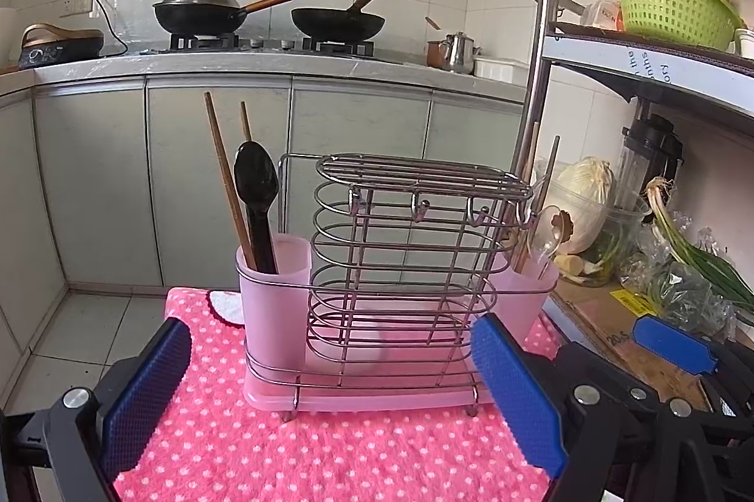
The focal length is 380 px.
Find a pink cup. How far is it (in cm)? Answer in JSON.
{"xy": [274, 299], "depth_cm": 26.9}
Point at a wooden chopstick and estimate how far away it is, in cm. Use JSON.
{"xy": [237, 225], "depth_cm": 28.2}
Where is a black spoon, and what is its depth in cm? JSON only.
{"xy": [254, 173], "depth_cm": 27.7}
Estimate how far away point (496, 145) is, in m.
1.106
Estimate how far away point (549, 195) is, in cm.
52.5
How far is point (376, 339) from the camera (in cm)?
37.2
